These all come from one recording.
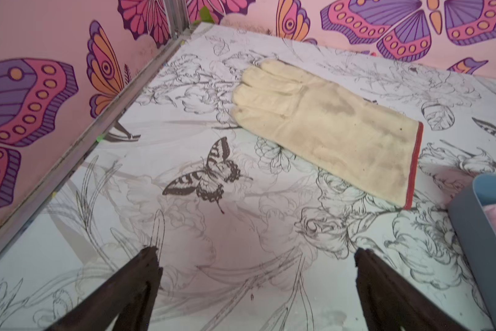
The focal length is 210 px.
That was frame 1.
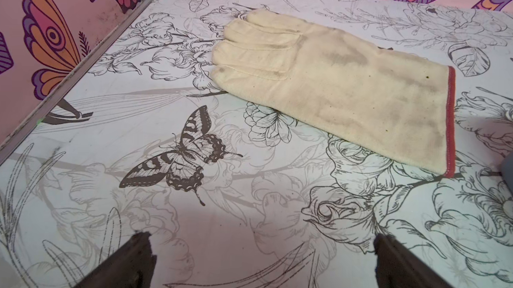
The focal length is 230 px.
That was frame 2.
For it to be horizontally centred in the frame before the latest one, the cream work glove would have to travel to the left.
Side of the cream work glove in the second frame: right.
